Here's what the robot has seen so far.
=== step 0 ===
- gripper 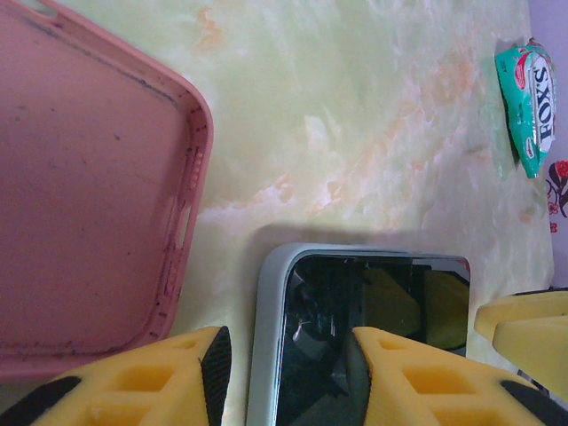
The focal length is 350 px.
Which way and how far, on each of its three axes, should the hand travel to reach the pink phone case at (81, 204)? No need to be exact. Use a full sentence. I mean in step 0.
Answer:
Expressed in the hand's own frame, the displacement to the pink phone case at (81, 204) is 5 centimeters left, 4 centimeters up and 0 centimeters forward.
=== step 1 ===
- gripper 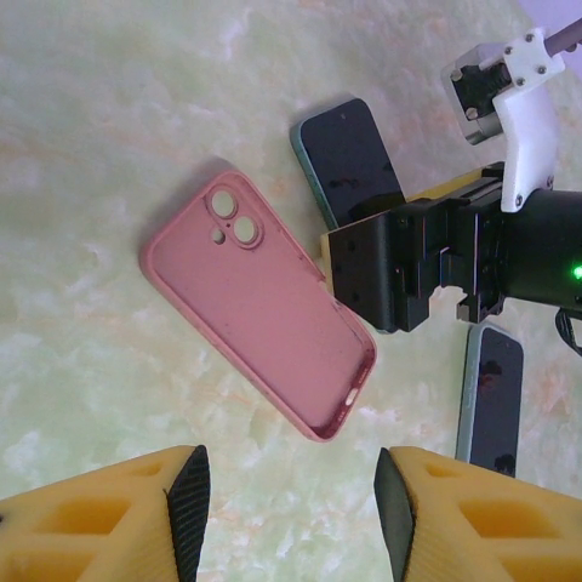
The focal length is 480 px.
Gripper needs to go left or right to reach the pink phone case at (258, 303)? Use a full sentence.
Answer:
In the photo, the pink phone case at (258, 303) is found to the left of the gripper.
